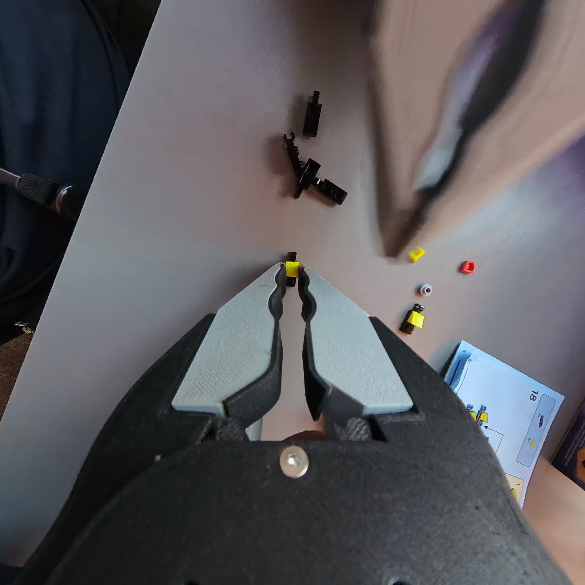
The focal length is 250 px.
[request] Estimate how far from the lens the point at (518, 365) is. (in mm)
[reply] 183mm.
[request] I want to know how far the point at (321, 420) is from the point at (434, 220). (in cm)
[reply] 15.5cm or so.
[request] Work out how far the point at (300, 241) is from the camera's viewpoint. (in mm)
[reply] Close to 155mm.
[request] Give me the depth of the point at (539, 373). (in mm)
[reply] It's about 185mm away.
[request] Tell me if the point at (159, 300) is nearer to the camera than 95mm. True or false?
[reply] false
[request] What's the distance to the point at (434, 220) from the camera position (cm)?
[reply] I'd estimate 7.6cm.
